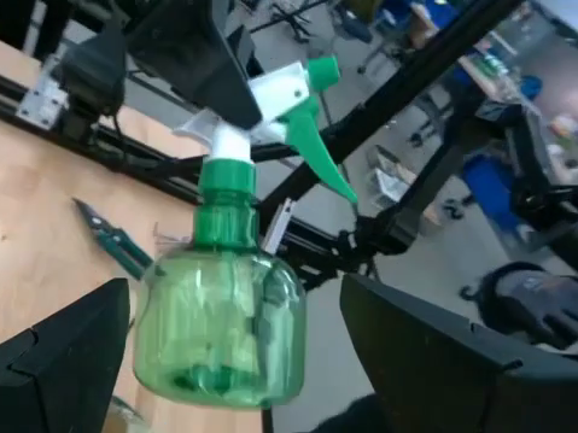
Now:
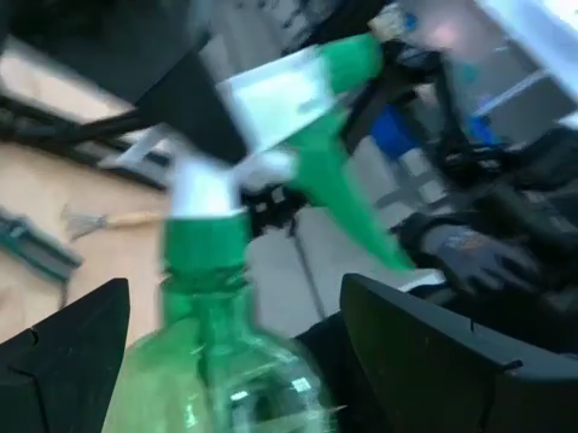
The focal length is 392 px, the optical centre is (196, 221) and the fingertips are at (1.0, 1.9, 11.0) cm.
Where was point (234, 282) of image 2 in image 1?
[244, 205]
